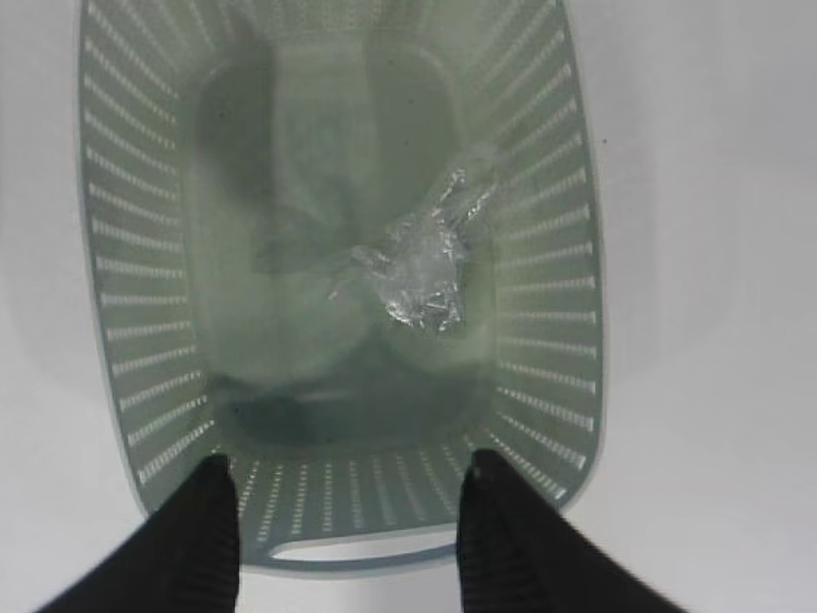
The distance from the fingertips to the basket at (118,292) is 14cm.
